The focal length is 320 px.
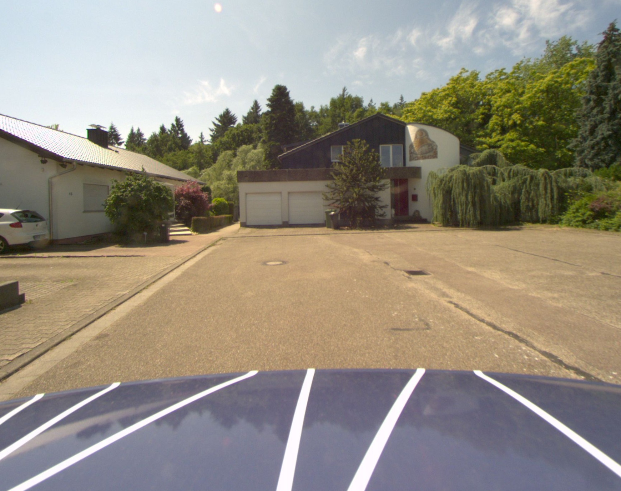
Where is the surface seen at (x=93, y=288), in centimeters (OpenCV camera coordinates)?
(-461, 89, 710)

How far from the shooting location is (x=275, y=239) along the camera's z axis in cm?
1568

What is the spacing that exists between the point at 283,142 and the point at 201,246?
34.6 meters

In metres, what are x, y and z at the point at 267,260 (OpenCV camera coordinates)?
(-1.28, 0.43, 10.00)

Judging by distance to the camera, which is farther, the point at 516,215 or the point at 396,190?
the point at 396,190

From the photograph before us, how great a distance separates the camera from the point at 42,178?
1320cm

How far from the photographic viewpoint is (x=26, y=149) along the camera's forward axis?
12.5 metres

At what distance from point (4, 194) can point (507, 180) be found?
977 inches

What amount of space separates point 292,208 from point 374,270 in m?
13.0

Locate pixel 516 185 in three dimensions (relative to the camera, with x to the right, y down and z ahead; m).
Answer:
(11.72, -3.45, 18.10)

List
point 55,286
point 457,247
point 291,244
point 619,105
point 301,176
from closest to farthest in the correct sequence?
point 55,286 < point 457,247 < point 291,244 < point 301,176 < point 619,105

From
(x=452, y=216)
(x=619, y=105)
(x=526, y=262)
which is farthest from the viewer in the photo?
(x=619, y=105)

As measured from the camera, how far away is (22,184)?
13230 mm

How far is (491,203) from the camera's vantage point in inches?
612

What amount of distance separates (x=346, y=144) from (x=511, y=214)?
1071cm

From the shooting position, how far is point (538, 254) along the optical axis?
31.7 ft

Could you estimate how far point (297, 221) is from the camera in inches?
821

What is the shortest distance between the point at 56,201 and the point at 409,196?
19112 millimetres

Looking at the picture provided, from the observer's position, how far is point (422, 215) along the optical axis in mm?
20893

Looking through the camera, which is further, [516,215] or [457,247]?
[516,215]

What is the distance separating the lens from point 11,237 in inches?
444

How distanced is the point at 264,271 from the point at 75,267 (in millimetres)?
5766

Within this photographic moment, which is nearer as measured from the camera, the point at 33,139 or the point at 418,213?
the point at 33,139
